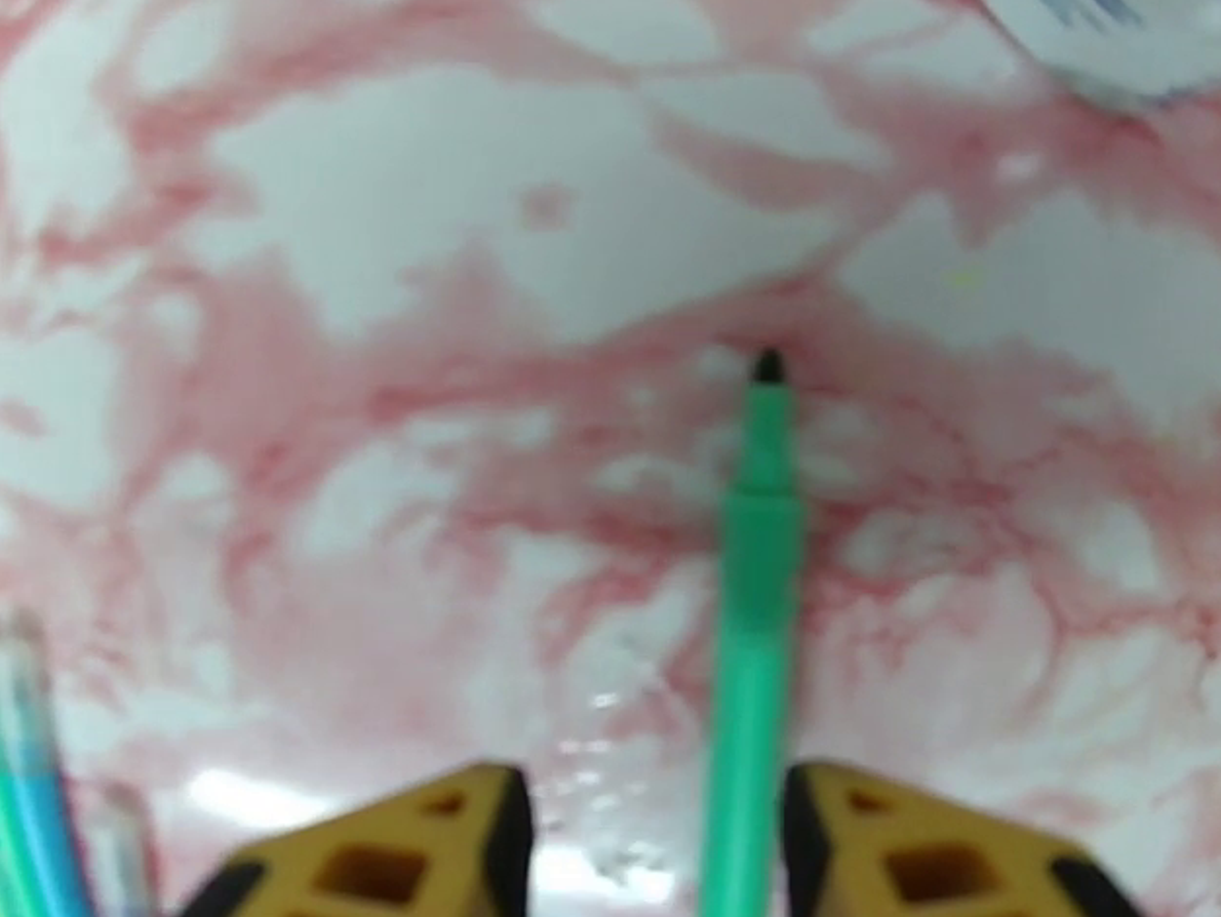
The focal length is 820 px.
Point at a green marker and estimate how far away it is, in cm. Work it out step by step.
Position in the image: (763, 514)
Edges: (719, 645), (793, 650)
Size in pixels = √((793 − 719)² + (650 − 645)²) = 74 px
Real size ≈ 1.4 cm
Distance from the camera = focal length × real size / size in pixels = 820 × 1.4 / 74 = 15.5 cm
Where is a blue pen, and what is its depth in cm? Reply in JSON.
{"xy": [20, 715], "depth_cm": 14.9}
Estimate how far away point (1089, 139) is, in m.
0.15
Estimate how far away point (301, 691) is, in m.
0.15
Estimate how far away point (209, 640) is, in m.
0.15
